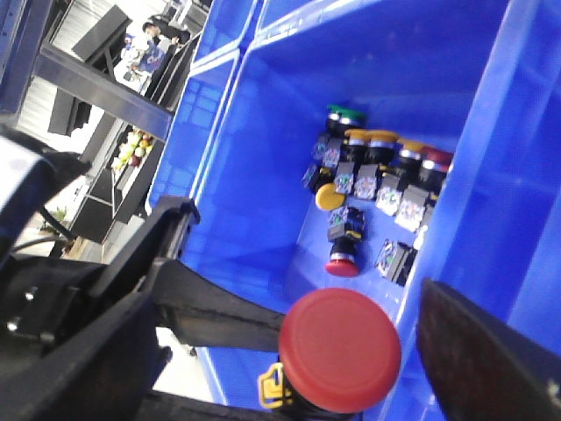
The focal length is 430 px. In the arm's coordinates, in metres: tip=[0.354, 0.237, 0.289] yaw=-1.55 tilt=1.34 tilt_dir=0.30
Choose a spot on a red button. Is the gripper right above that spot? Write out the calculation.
Red button: at (339, 350)
Going straight down, the gripper lands at: (351, 349)
Gap right in the picture ≈ -0.003 m
Gap up in the picture ≈ 0.000 m
Picture right, in the arm's axes = (cos(yaw), sin(yaw)) = (cos(-1.55), sin(-1.55)) = (0.021, -1.000)
Picture up, in the arm's axes = (-sin(yaw), cos(yaw)) = (1.000, 0.021)
Move = gap right * picture right + gap up * picture up = -0.003 * (0.021, -1.000) + 0.000 * (1.000, 0.021) = (0.000, 0.003) m
Goal = tip + move = (0.354, 0.237) + (0.000, 0.003) = (0.354, 0.240) m
Distance to move = sqrt(0.000^2 + 0.003^2) = 0.003 m
Lined up (within 0.02 m)? 0.003 < 0.02, so yes
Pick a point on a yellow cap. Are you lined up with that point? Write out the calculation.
Yellow cap: at (328, 201)
Going straight down, the gripper lands at: (351, 349)
Gap right in the picture ≈ -0.154 m
Gap up in the picture ≈ 0.330 m
Picture right, in the arm's axes = (cos(yaw), sin(yaw)) = (cos(-1.55), sin(-1.55)) = (0.021, -1.000)
Picture up, in the arm's axes = (-sin(yaw), cos(yaw)) = (1.000, 0.021)
Move = gap right * picture right + gap up * picture up = -0.154 * (0.021, -1.000) + 0.330 * (1.000, 0.021) = (0.327, 0.161) m
Goal = tip + move = (0.354, 0.237) + (0.327, 0.161) = (0.681, 0.398) m
Distance to move = sqrt(0.327^2 + 0.161^2) = 0.364 m
Lined up (within 0.02 m)? 0.364 >= 0.02, so no
